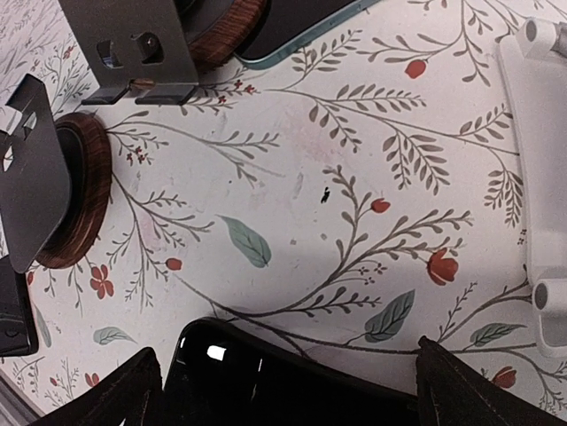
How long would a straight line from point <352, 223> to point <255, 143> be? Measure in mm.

49mm.

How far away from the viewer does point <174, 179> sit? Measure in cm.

12.6cm.

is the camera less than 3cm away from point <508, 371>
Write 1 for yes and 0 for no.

0

